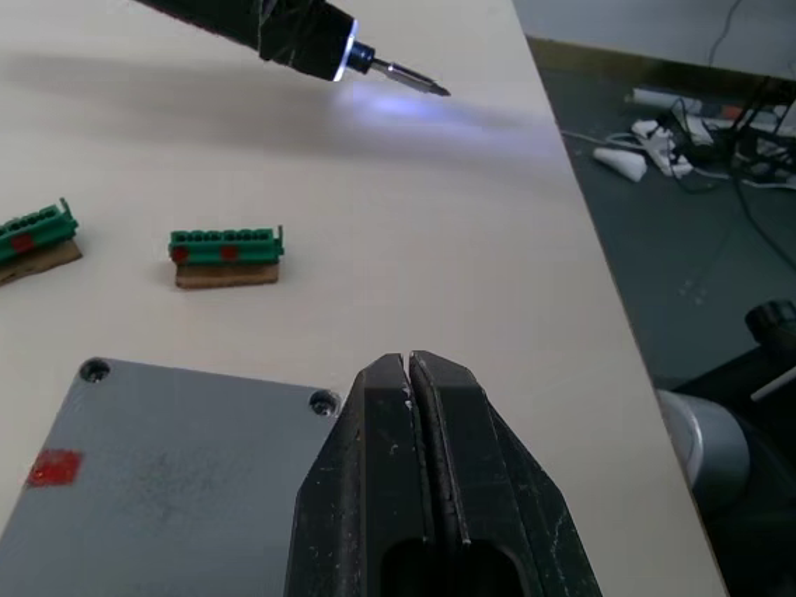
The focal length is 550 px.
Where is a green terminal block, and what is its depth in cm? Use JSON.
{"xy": [192, 247], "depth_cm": 22.1}
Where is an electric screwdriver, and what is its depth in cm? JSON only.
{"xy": [294, 30], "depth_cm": 28.3}
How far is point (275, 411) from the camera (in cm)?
14.3
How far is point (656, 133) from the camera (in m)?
1.571
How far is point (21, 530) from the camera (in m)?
0.118
